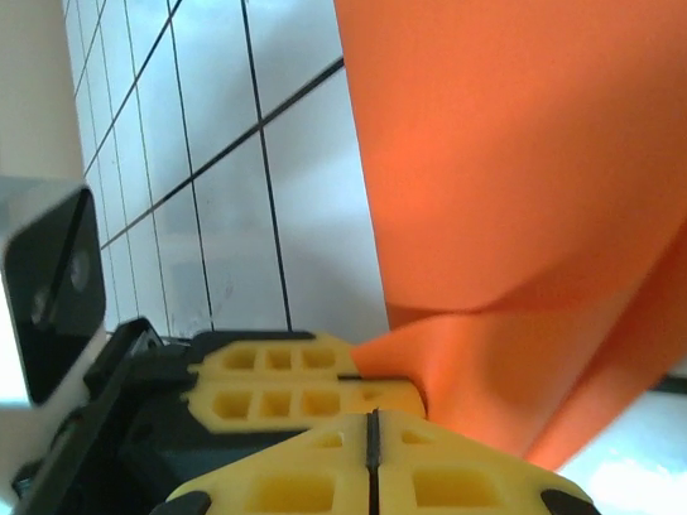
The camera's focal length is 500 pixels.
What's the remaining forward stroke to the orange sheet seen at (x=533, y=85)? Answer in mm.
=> Looks like 48 mm.
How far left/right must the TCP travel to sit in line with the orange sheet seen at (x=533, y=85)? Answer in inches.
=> My estimate is 1.4 in right.
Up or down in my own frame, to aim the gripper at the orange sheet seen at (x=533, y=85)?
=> Shift up.
